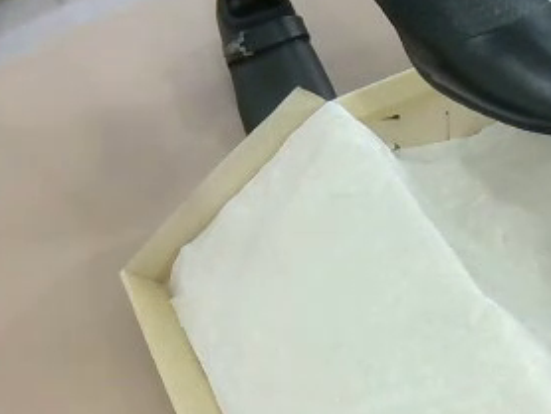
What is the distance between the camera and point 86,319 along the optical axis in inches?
24.92

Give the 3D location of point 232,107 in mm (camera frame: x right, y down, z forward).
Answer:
(-45, -103, 744)

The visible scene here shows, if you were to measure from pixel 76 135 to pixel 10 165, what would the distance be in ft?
0.29

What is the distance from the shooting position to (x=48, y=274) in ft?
2.23

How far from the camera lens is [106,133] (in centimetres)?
78.5

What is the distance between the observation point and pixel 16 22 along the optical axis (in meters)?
2.50

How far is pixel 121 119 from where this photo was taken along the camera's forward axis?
0.79 metres

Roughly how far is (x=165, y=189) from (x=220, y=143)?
0.07 m

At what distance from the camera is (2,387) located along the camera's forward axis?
615 mm

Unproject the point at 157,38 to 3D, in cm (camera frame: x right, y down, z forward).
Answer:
(-14.7, -20.7, 86.8)

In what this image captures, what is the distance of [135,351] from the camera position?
597 mm

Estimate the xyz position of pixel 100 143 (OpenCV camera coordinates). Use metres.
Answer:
(-0.192, -0.071, 0.776)

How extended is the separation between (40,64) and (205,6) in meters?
0.23

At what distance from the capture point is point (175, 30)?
2.837 ft

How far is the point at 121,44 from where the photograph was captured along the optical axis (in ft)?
2.90
